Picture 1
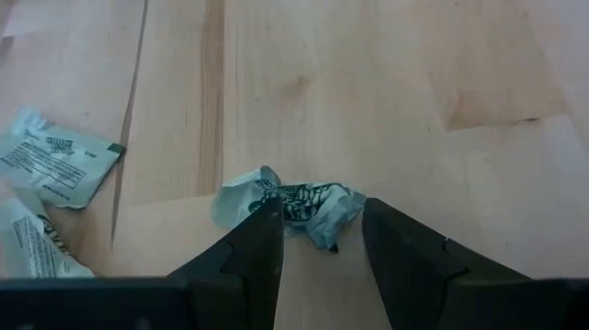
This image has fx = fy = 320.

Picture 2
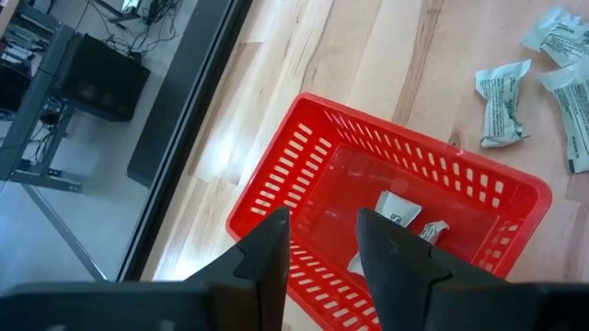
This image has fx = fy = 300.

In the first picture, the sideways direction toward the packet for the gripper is left.
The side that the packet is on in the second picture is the right.
